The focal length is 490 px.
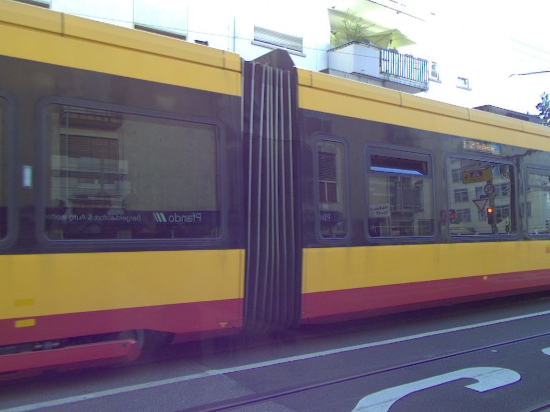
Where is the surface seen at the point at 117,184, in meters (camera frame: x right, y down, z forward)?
(-1.49, -0.19, 4.56)

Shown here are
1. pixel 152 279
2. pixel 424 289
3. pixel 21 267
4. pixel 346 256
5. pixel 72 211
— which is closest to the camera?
pixel 21 267

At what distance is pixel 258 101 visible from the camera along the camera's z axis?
550 centimetres

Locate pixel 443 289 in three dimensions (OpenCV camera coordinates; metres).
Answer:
(2.52, 1.21, 7.57)

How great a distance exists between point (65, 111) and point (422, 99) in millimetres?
5153

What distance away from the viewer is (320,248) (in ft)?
20.1

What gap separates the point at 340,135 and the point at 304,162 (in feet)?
2.15

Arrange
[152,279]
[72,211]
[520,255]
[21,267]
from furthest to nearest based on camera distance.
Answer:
[520,255] → [152,279] → [72,211] → [21,267]

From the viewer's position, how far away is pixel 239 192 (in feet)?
18.6

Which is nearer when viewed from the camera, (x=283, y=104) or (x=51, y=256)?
(x=51, y=256)

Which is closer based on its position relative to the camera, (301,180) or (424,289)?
(301,180)

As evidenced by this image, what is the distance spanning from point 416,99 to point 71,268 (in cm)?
536

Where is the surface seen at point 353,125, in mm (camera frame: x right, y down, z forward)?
(1007, -1004, 6498)

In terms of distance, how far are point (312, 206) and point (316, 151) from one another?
2.14 feet

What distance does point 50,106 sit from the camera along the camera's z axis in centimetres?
420

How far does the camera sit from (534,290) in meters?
10.7

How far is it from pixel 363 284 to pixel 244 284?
185 centimetres

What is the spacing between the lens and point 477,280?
8.09 metres

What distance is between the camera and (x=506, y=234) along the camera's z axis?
27.9ft

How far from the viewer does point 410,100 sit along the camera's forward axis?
286 inches

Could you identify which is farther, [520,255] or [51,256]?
[520,255]

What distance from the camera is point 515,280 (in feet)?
28.9

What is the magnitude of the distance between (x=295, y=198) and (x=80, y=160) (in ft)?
8.20
